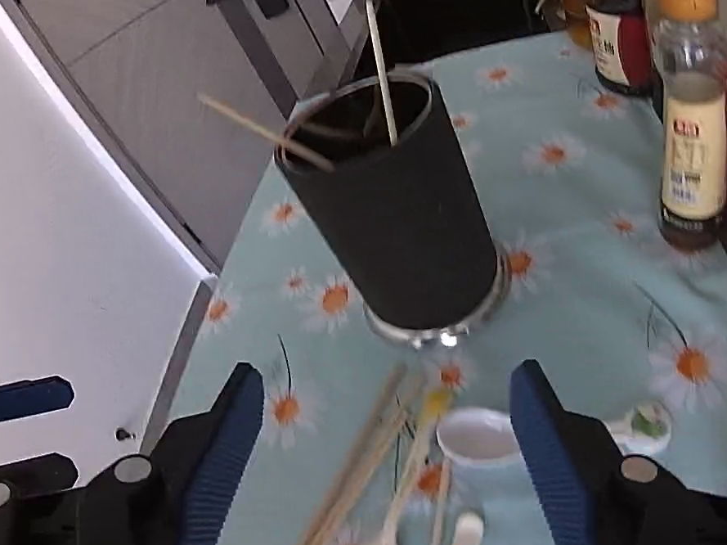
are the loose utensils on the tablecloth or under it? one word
On
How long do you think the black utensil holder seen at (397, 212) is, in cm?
Estimated 19.0 cm.
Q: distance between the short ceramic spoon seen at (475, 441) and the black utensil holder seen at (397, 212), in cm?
Roughly 14.4 cm in a straight line.
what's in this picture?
A gripper is over a table with a floral cloth, where there's a black container holding thin sticks, some loose utensils and a few bottles.
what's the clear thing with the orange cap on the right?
It's a bottle with a pale label and dark liquid in it.
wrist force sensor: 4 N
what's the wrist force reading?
4 N
